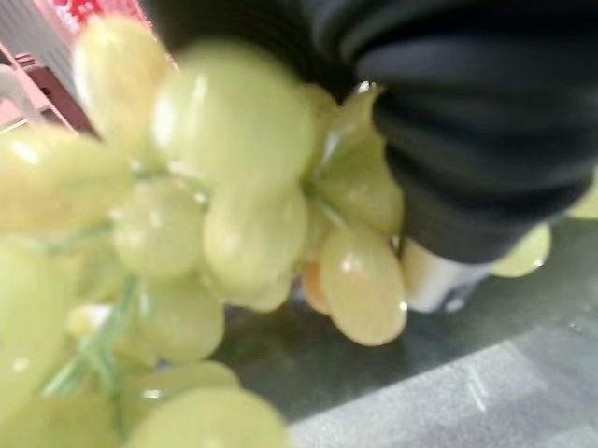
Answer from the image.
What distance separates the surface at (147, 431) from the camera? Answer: Around 6.6 cm.
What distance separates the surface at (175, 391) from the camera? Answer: Around 7.9 cm.
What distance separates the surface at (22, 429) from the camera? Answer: Around 6.3 cm.
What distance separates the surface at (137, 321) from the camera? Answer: Around 7.7 cm.
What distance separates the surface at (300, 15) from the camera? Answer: Around 6.1 cm.
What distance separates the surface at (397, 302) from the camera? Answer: Around 8.1 cm.
